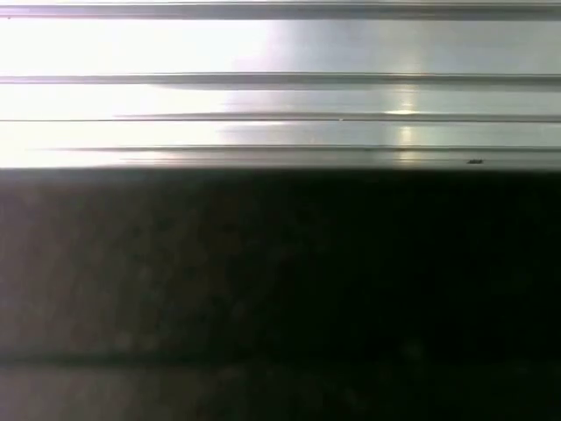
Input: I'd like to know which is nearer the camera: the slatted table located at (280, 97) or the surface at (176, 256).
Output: That's the surface at (176, 256).
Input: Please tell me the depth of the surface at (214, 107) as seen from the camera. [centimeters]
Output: Depth: 19.3 centimeters.
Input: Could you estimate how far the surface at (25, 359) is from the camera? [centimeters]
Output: That's 16.0 centimeters.
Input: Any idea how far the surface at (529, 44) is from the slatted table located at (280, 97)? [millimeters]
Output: ~141 millimeters
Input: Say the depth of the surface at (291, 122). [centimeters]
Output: It's about 19.4 centimeters away.
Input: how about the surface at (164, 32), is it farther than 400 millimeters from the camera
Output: No.
